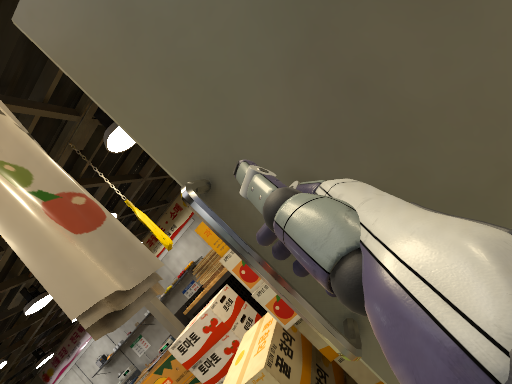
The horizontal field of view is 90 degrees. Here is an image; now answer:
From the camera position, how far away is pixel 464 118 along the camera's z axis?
20.6 centimetres

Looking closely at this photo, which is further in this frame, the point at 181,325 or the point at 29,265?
the point at 181,325

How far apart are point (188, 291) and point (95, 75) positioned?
16.020ft

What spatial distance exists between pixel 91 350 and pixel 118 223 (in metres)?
7.035

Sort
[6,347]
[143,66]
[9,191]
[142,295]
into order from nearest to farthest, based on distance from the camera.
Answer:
[9,191], [142,295], [143,66], [6,347]

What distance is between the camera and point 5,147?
0.722 ft

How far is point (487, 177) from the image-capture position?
0.207 meters

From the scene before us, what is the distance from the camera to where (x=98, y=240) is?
214mm

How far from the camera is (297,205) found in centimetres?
10.1

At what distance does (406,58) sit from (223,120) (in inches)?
6.57

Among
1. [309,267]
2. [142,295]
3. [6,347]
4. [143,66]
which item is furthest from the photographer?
[6,347]

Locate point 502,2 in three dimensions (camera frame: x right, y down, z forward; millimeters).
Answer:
(184, -141, 191)

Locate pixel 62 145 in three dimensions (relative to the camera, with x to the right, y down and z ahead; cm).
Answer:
(-138.7, -33.3, 184.0)

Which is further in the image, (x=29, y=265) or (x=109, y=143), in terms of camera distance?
(x=109, y=143)

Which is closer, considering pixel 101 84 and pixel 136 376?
pixel 101 84

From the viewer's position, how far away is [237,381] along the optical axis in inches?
36.98

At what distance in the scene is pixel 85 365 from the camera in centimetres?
554.9

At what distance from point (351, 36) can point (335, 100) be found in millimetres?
53

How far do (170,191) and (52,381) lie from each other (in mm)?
5545

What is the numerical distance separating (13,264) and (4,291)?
0.272 meters

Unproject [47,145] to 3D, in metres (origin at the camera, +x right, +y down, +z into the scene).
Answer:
(-1.592, -0.355, 1.960)

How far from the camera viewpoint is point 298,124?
0.783ft

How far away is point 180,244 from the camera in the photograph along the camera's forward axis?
4572 millimetres
